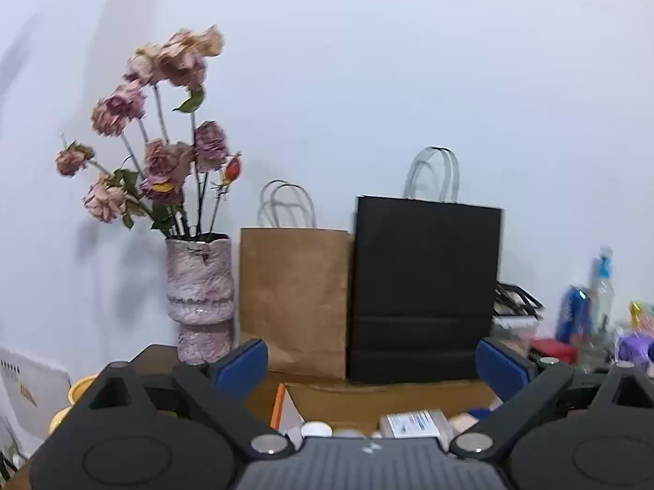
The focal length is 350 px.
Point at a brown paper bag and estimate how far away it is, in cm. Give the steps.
Position in the image: (293, 271)
Endpoints: (289, 373), (296, 228)
Size in pixels = √((296 − 289)² + (373 − 228)²) = 145 px
Actual size ≈ 26.7 cm
Distance = focal length × actual size ÷ size in pixels = 350 × 26.7 ÷ 145 = 64.4 cm
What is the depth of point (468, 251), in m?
0.59
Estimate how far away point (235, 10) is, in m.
0.58
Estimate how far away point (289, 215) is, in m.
0.66
